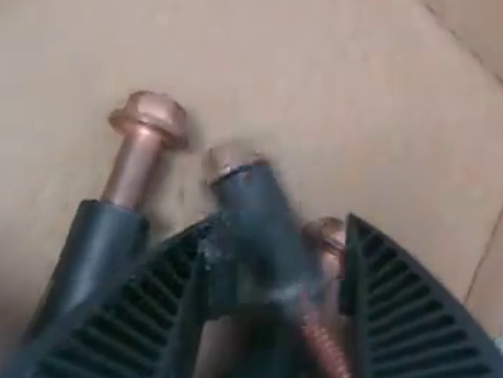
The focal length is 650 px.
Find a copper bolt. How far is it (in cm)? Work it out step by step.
Position in the image: (150, 122)
Edges: (140, 203), (152, 93)
Size in pixels = sqrt((152 - 140)^2 + (203 - 93)^2) = 111 px
Real size: about 2.7 cm
Depth = focal length * real size / size in pixels = 650 * 2.7 / 111 = 15.8 cm
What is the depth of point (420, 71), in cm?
22.2
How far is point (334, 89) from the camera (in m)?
0.204
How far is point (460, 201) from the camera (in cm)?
21.7
